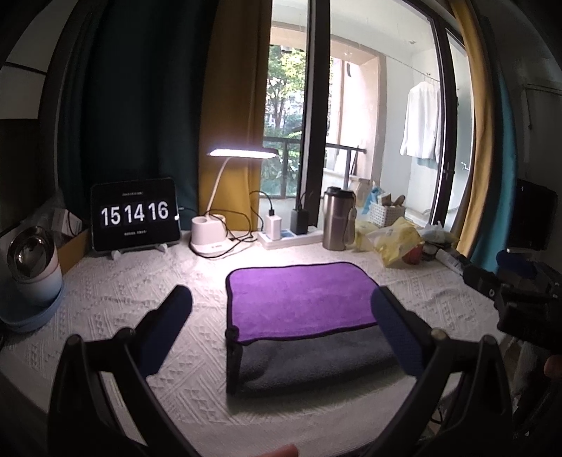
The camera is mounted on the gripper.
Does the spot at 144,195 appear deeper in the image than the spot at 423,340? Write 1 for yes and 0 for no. 1
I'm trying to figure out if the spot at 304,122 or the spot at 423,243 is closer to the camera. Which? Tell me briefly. The spot at 423,243 is nearer.
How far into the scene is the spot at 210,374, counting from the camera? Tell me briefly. Depth: 20.6 cm.
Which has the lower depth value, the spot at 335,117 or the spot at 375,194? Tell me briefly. It looks like the spot at 375,194 is nearer.
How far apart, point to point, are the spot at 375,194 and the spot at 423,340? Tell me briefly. That's roughly 65.4 cm.
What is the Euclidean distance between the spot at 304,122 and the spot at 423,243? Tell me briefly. roughly 55.2 cm
